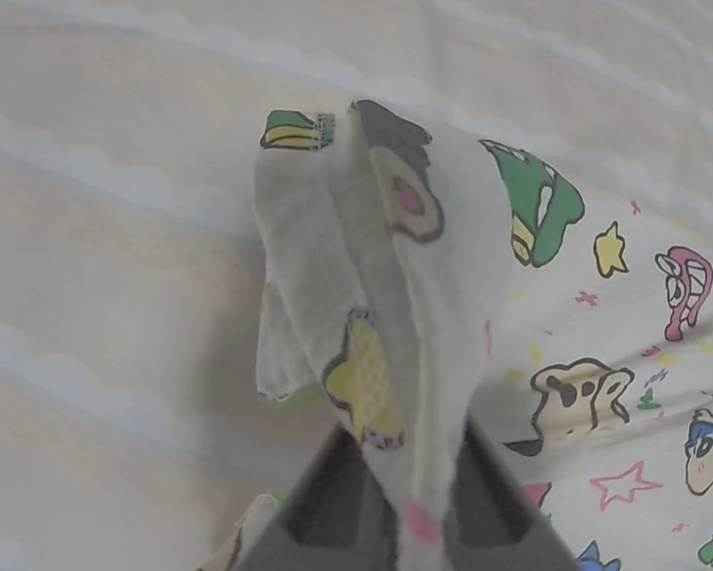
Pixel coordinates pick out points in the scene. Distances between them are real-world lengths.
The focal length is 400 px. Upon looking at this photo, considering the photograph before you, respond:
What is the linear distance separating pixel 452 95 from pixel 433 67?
0.018m

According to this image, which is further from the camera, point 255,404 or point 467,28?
point 467,28

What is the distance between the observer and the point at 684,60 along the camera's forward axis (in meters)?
0.207

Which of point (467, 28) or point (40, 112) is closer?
point (40, 112)

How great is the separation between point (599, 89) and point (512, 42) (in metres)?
0.060

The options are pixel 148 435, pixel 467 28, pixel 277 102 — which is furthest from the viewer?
pixel 467 28

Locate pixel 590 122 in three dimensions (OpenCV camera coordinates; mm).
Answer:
(125, -82, 180)

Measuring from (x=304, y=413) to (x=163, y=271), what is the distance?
70mm

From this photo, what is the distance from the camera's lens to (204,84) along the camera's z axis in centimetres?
15.3

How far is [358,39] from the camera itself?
6.56 inches

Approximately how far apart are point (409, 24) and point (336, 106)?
0.215 feet

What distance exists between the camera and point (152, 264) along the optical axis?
142 millimetres

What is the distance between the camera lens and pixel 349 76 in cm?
16.3

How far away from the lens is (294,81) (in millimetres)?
159

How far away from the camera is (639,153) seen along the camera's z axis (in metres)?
0.182

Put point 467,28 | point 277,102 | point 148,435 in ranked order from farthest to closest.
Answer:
1. point 467,28
2. point 277,102
3. point 148,435

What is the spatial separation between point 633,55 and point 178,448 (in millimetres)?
322

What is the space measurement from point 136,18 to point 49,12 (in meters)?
0.053

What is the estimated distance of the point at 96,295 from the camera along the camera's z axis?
0.137 m

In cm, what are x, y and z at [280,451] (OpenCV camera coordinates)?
(-2.6, 5.7, 13.9)

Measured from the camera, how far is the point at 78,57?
0.146m

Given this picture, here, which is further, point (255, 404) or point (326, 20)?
point (326, 20)

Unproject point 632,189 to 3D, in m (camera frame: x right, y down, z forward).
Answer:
(0.144, -0.044, 0.177)
